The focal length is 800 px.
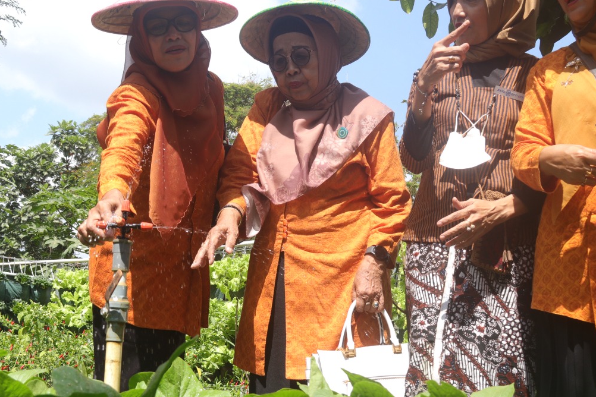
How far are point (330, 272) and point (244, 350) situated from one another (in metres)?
0.45

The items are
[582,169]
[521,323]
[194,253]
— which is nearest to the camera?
[582,169]

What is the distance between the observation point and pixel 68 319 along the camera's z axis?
7518 mm

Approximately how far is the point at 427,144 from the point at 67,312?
17.9 feet

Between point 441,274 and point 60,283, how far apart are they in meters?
6.56

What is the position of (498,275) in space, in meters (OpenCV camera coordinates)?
(0.64, 0.25, 2.56)

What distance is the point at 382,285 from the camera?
277cm

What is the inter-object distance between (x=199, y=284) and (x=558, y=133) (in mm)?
1412

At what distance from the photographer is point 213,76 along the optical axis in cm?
323

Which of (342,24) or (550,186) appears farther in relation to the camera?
(342,24)

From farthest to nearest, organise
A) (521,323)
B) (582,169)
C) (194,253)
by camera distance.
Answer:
(194,253) → (521,323) → (582,169)

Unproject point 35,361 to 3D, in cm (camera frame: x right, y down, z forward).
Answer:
(-216, 134, 652)

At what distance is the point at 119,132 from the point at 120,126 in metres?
0.03

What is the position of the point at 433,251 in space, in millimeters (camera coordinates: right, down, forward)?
(455, 179, 2685)

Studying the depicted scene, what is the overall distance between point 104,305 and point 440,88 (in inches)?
55.4

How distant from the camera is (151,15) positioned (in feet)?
9.91

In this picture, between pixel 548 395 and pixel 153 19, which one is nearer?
pixel 548 395

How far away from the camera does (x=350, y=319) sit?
8.96 feet

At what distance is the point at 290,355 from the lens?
2.80 m

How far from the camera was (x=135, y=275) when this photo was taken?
283cm

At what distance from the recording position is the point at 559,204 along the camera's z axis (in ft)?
7.59

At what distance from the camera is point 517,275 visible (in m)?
2.54

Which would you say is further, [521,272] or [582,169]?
[521,272]
